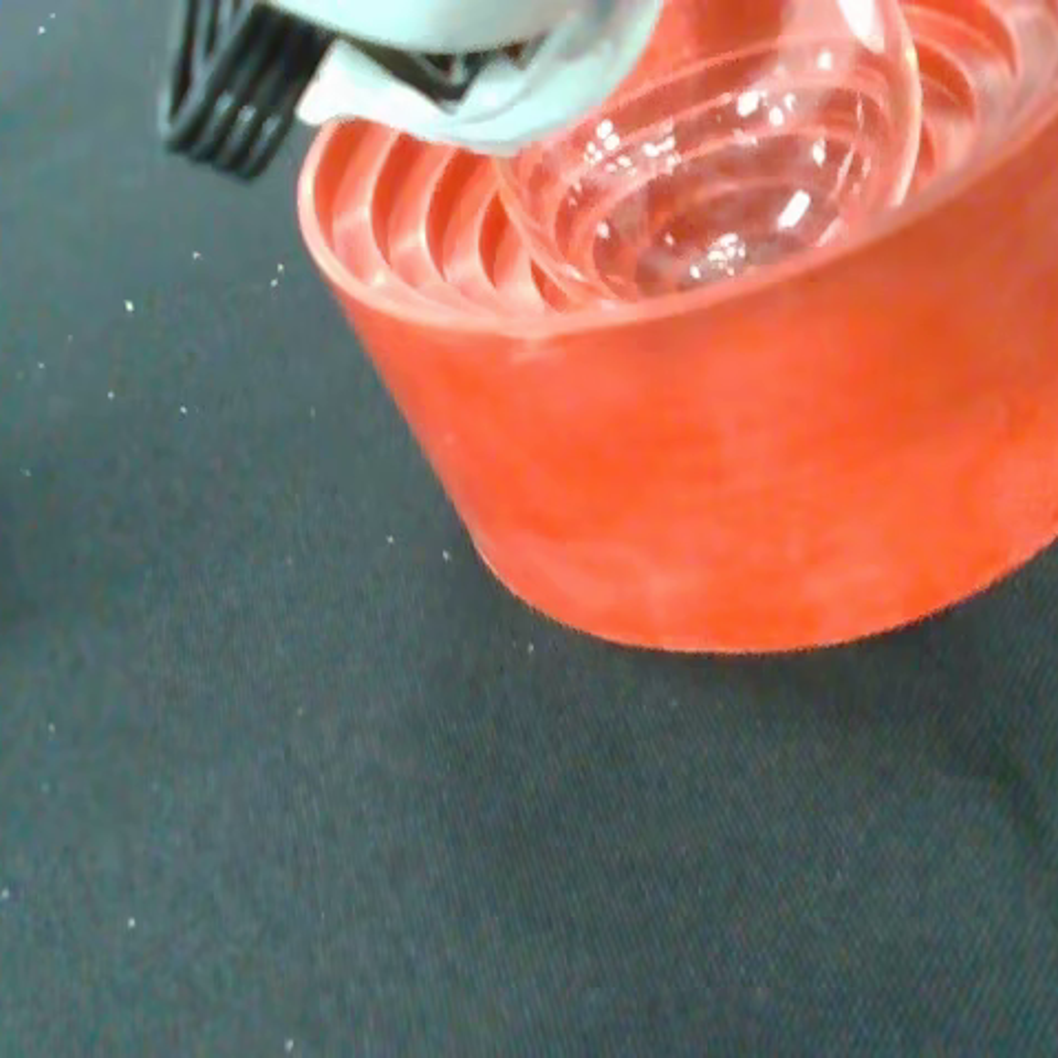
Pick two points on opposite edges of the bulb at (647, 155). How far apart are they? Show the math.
True size: about 4.8 cm
Edge pixels: (503, 201), (915, 71)
Size in pixels = sqrt((915 - 503)^2 + (201 - 71)^2) = 432 px
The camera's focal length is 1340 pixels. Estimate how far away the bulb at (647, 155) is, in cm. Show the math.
Distance from the camera = focal length * true size / size in pixels = 1340 * 4.8 / 432 = 14.9 cm
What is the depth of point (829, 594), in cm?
14.4
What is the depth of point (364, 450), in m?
0.20
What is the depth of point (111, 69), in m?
0.33
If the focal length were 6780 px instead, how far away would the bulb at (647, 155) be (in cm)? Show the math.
Distance from the camera = focal length * true size / size in pixels = 6780 * 4.8 / 432 = 75.3 cm
